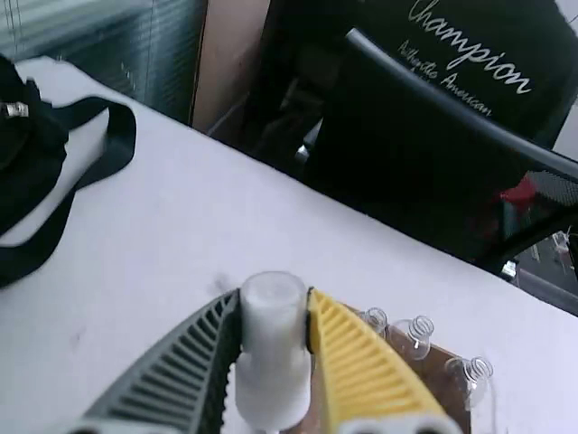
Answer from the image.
If I'm looking through this camera, how far away is point (172, 86) in m?
1.136 meters.
The box near (439, 362) is how far from the strap near (120, 137) in m?
0.491 meters.
Looking at this photo, what's the depth of point (20, 126) in m?
0.427 meters.
